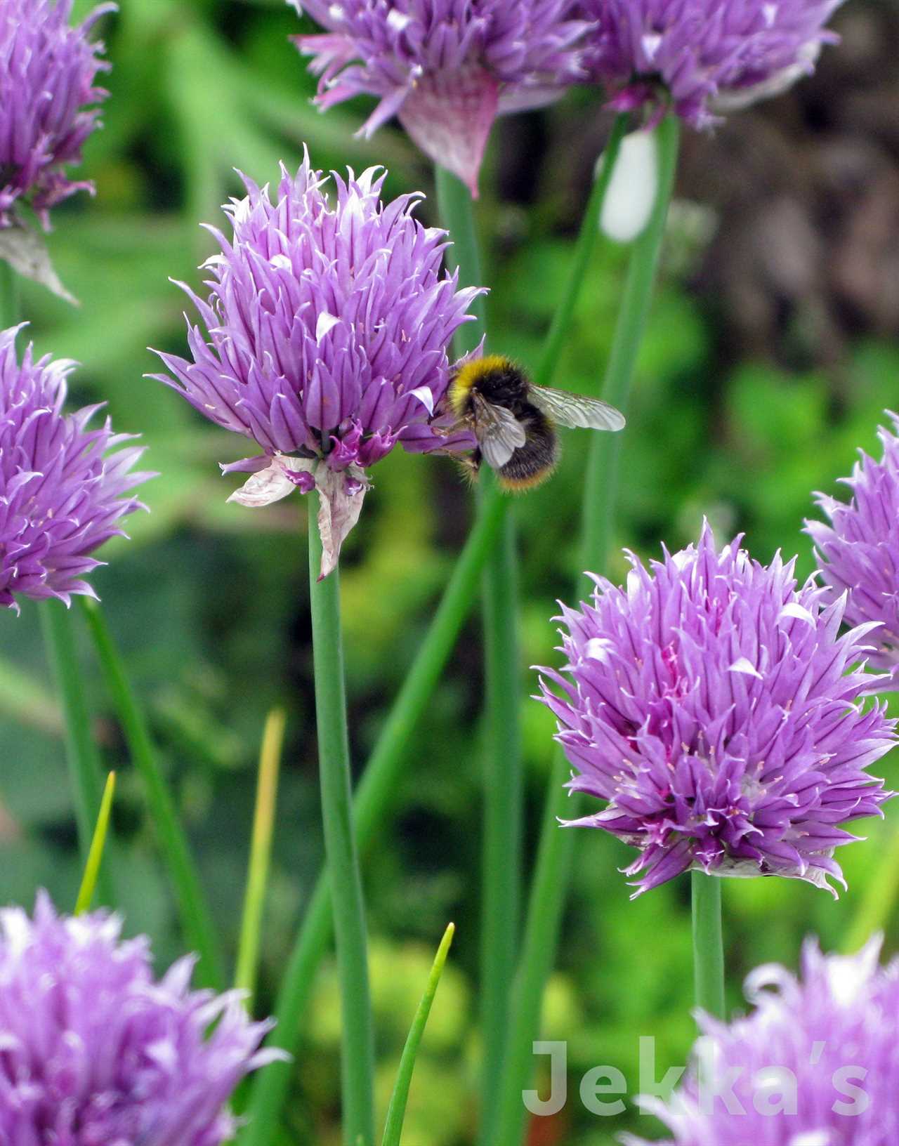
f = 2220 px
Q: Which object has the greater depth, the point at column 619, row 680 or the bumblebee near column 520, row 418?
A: bumblebee near column 520, row 418
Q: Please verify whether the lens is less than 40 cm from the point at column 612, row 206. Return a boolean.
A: True
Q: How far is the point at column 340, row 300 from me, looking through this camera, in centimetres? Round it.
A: 18
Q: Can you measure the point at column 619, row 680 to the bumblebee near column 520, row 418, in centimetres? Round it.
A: 4
